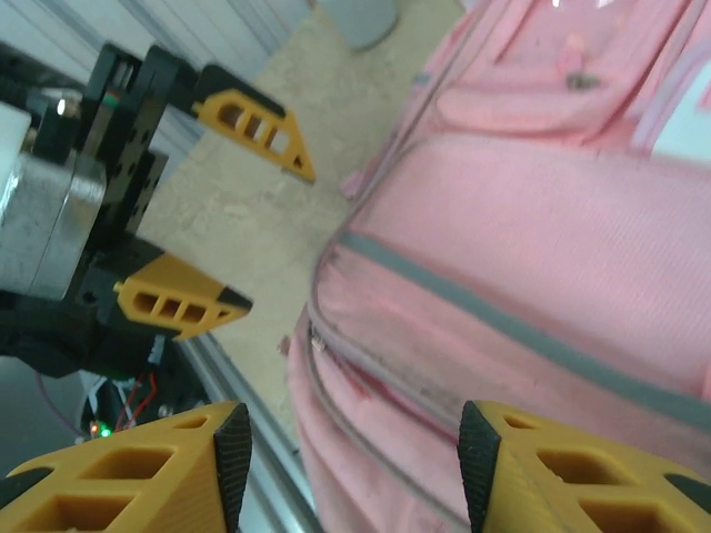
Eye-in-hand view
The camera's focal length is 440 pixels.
<question>Estimate the camera's range to the backpack located at x=533, y=244. Use cm. Number only.</question>
<answer>20.7</answer>
<question>Does the surface at x=560, y=29 appear closer to the camera than the surface at x=320, y=99 in this picture?</question>
<answer>yes</answer>
<question>Out of the surface at x=692, y=126 and the surface at x=573, y=34, which is closer in?</question>
<answer>surface at x=692, y=126</answer>
<question>Give me the depth of the surface at x=489, y=294. Use cm. Number only.</question>
<answer>20.8</answer>
<question>Between the surface at x=692, y=126 and the backpack located at x=533, y=244, what's the distance (cm)? Number only.</question>
<answer>8.7</answer>
